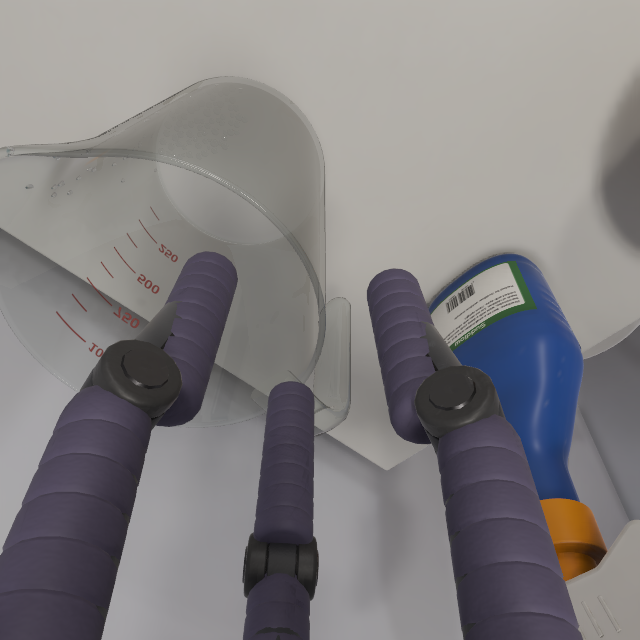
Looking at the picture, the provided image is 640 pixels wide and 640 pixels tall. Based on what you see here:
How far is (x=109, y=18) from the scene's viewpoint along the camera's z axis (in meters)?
0.26

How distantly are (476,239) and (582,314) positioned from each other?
0.10 meters

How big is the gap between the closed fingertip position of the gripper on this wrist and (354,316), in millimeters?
229

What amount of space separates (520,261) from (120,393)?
0.28 m

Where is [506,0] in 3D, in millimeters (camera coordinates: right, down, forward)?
(88, -150, 239)

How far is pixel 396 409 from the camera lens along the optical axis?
93 mm

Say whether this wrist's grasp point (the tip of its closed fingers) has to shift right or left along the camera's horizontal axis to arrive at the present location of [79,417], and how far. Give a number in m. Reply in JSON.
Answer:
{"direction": "left", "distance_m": 0.029}

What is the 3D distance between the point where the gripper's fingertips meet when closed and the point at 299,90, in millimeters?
191

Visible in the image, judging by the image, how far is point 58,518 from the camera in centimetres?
6.1

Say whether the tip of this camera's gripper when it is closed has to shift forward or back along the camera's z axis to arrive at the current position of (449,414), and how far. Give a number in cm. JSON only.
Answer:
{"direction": "back", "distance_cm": 4.6}

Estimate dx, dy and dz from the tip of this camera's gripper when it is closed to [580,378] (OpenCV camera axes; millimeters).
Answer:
(135, 21, 122)

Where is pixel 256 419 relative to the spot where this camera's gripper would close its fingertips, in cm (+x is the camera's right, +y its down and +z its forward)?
(-4.8, 7.7, 30.3)

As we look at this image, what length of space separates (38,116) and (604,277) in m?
0.35

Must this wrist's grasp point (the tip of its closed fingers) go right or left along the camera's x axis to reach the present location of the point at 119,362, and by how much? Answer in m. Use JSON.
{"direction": "left", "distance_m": 0.026}

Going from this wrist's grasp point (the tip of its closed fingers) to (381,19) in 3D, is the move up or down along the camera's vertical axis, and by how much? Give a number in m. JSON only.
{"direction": "up", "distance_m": 0.154}

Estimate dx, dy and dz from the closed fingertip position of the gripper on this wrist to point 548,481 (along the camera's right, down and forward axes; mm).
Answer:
(100, 59, 81)

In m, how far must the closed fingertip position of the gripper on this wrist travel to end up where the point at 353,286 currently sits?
0.22

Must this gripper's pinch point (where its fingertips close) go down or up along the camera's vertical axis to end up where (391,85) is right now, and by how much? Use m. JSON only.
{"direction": "up", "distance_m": 0.130}

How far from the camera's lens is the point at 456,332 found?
0.29m

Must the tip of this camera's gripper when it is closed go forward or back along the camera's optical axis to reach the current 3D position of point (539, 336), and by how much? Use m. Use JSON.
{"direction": "forward", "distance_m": 0.122}
